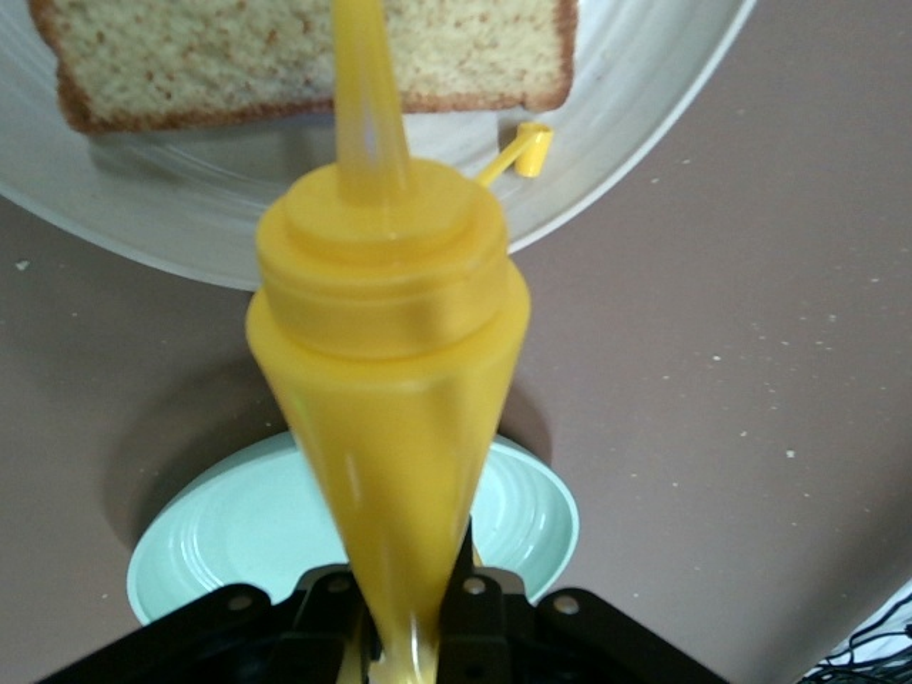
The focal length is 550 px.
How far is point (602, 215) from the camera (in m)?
0.191
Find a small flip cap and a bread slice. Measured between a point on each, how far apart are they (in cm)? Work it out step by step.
Small flip cap: at (532, 148), depth ≈ 15.1 cm
Bread slice: at (470, 52), depth ≈ 12.8 cm
Difference across the image ≈ 2.3 cm
Depth difference = 15.1 - 12.8 = 2.3 cm
Distance = √(difference across the image² + depth difference²) = √(2.3² + 2.3²) = 3.3 cm
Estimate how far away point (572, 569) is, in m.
0.348
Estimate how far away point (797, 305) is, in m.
0.240
